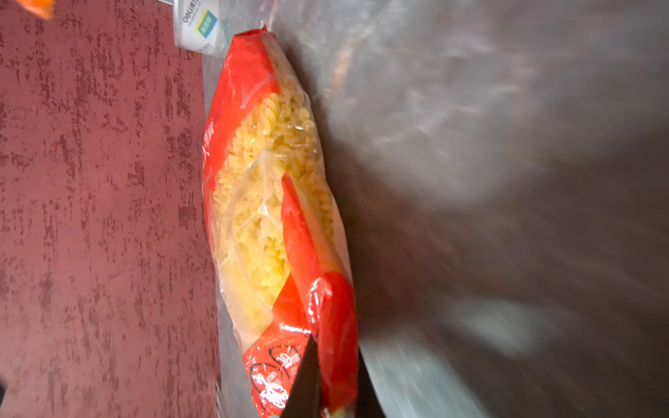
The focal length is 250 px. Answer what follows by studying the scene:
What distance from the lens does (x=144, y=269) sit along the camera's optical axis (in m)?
0.442

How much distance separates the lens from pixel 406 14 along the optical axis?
3.70 inches

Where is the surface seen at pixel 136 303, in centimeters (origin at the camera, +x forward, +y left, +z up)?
(43.3, 35.2, -15.7)

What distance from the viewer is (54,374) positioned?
37.0 cm

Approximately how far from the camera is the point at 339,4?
124 mm

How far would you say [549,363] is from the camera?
6.9 centimetres

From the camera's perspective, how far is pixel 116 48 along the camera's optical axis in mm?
436

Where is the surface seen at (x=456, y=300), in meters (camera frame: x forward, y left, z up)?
(0.089, -0.042, -0.030)

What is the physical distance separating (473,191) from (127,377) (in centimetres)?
59.2

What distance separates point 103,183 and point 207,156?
37.7 cm

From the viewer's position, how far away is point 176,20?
319 millimetres

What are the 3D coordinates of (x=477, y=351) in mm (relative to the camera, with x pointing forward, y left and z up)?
(84, -47, -44)

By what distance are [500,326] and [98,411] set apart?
1.981 feet

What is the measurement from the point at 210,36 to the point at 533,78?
40.9cm

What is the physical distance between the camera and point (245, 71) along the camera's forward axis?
0.157m

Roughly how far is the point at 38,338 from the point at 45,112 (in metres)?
0.327

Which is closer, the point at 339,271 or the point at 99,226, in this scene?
the point at 339,271

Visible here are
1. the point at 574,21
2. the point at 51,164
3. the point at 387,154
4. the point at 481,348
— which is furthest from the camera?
the point at 51,164

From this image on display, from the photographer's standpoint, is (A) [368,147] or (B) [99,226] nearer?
(A) [368,147]

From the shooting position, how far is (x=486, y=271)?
0.261 ft

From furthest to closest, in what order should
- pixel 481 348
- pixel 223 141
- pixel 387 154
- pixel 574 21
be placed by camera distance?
pixel 223 141 → pixel 387 154 → pixel 481 348 → pixel 574 21

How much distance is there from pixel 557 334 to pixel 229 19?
36.4 centimetres
